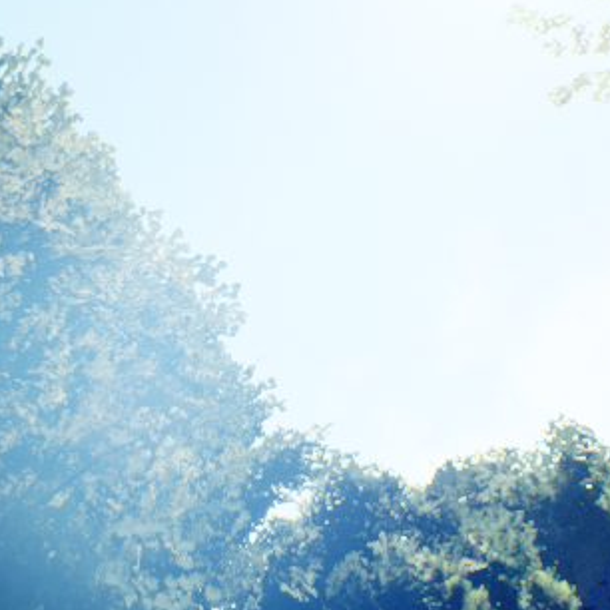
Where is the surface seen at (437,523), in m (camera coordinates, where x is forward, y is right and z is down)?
(66.22, 12.44, 21.70)

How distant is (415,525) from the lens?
62.6 meters

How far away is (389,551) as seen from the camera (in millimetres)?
55280

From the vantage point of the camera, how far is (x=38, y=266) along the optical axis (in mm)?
25528

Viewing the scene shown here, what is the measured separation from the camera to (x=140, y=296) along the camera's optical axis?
23347 millimetres

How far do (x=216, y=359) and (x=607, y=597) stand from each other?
125 feet

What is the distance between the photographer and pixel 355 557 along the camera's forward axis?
53.6m

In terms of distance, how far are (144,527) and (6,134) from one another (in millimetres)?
9856

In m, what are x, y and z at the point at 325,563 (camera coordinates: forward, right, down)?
(57.88, 1.29, 22.97)

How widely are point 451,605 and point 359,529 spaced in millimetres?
15930

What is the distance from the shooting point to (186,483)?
14.9 meters

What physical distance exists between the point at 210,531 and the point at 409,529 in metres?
43.6

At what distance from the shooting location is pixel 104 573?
1714cm

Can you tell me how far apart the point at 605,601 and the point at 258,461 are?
2824 centimetres

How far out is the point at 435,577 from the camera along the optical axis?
48645mm

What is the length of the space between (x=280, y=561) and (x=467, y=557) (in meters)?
28.7

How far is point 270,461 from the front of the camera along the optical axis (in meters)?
42.3

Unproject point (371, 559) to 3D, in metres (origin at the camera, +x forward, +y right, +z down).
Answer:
(58.23, 5.31, 22.52)
